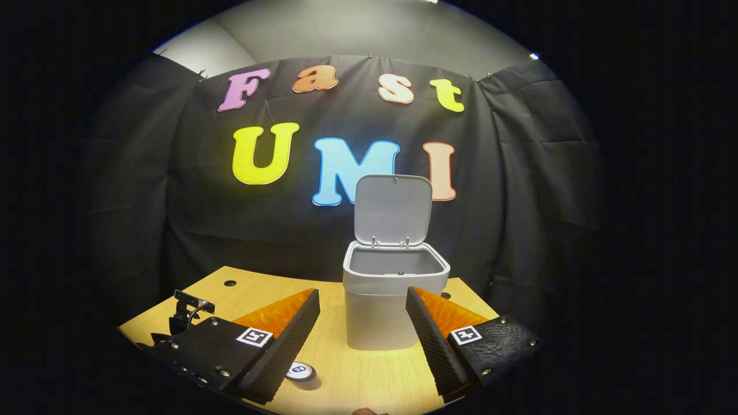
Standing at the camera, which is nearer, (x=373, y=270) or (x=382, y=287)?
(x=382, y=287)

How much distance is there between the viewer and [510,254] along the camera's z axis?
2.194 feet

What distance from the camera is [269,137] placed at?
618 mm

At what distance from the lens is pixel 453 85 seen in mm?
720

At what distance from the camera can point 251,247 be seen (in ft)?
2.178

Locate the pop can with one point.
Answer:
[301,371]

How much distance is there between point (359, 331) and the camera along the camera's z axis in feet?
1.024

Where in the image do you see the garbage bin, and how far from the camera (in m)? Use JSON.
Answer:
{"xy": [380, 314], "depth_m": 0.298}

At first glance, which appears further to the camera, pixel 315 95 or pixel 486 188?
pixel 486 188

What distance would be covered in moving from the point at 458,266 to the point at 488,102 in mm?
1087

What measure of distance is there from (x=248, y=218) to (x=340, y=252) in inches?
16.68

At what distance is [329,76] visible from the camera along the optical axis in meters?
0.628

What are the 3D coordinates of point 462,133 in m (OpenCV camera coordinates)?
(0.484, -0.451, 0.750)

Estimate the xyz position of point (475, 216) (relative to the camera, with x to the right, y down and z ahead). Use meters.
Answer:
(0.526, 0.022, 0.769)

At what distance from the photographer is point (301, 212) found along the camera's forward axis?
683 mm

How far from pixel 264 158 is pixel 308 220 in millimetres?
340

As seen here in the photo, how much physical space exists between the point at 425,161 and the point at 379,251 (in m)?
0.514

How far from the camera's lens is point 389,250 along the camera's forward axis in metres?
0.475
